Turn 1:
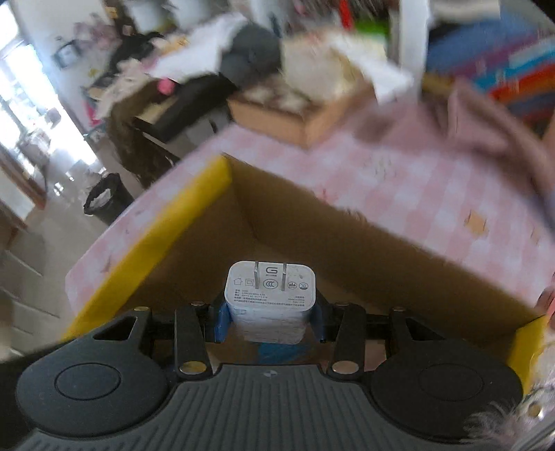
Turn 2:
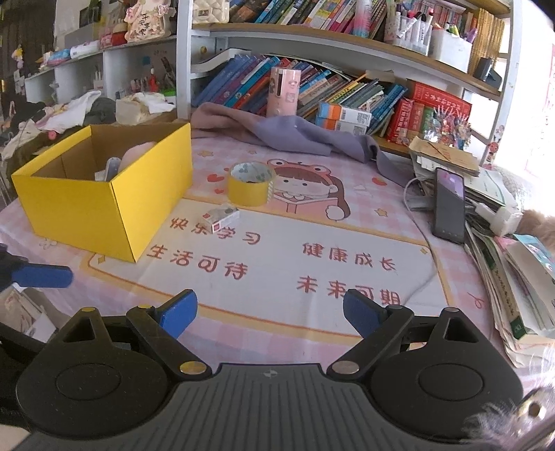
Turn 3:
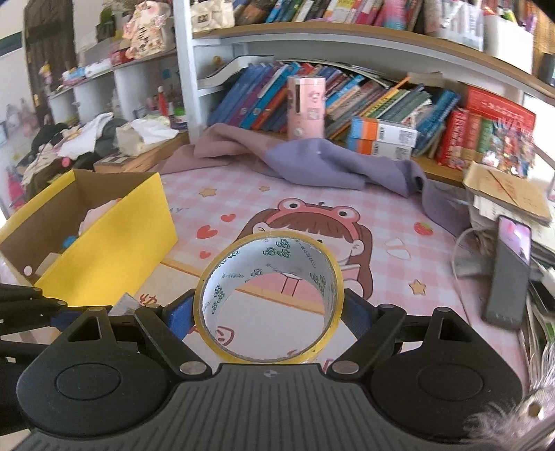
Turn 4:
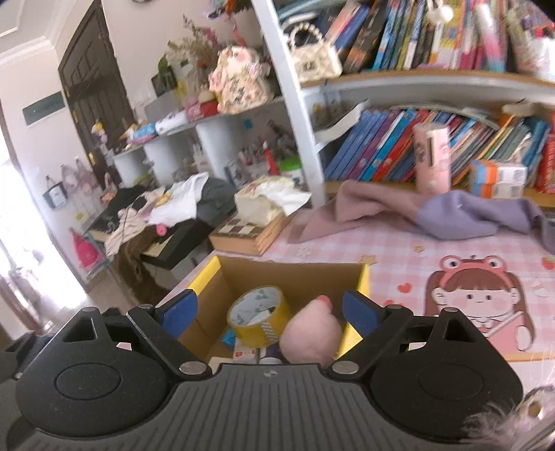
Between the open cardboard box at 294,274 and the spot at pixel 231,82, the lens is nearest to the open cardboard box at 294,274.
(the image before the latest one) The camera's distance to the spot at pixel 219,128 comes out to 0.570 m.
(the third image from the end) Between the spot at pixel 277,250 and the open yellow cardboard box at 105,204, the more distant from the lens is the spot at pixel 277,250.
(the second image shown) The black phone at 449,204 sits 0.417 m from the camera.
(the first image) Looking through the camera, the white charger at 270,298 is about 0.108 m away.
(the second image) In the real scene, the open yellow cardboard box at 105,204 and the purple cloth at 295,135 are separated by 0.477 m, point to point.
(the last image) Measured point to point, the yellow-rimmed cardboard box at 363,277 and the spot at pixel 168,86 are 1.188 m apart.
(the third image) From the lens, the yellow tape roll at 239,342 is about 0.253 m away.
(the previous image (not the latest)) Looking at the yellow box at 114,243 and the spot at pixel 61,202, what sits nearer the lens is the yellow box at 114,243.
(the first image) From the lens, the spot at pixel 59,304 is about 1.209 m away.
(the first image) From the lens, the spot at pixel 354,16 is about 0.415 m away.
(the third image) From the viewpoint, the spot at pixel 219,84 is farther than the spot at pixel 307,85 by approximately 0.116 m.
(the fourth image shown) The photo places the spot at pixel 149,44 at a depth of 0.966 m.
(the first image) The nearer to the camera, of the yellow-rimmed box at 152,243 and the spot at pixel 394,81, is the yellow-rimmed box at 152,243.
